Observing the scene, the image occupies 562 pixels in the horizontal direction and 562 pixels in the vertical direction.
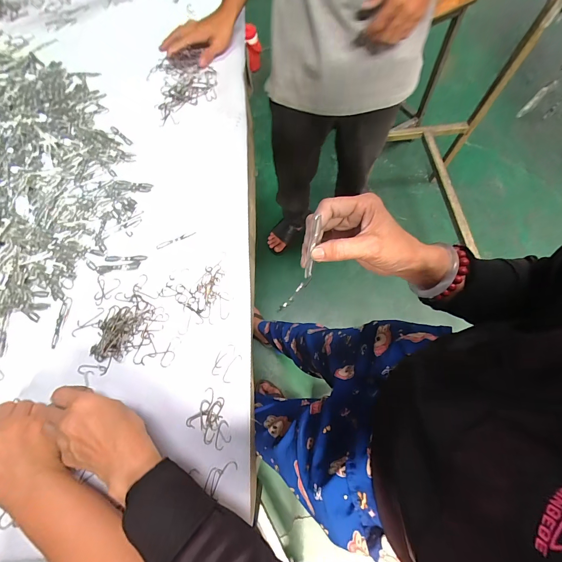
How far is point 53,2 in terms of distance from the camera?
732 millimetres

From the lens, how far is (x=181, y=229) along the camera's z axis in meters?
0.499

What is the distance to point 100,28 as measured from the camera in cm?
70.4

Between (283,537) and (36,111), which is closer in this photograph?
(36,111)

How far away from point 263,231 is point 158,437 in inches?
43.91

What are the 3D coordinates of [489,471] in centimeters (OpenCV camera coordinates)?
(13.0, 11.9, 18.4)

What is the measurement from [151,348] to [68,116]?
1.602ft

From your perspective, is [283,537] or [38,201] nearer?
[38,201]

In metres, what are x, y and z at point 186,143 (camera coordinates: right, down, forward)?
(-0.185, -0.267, 0.574)

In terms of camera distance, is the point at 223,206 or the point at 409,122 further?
the point at 409,122

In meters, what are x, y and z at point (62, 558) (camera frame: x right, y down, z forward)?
(-0.201, 0.255, 0.272)

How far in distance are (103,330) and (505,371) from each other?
18.76 inches

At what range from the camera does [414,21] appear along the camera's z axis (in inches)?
19.66

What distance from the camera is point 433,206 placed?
4.476 feet

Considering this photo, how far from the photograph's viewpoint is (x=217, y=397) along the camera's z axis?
40.3 cm

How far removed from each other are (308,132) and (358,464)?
749mm

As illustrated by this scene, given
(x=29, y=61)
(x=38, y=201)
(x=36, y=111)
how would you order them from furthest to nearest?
(x=29, y=61)
(x=36, y=111)
(x=38, y=201)

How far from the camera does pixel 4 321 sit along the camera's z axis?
17.36 inches

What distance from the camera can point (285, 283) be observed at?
1.310 m

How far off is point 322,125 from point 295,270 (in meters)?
0.687

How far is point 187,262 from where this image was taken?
18.76 inches

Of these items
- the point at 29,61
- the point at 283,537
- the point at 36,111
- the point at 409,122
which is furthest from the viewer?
the point at 409,122

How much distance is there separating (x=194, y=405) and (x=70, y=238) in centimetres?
34.1
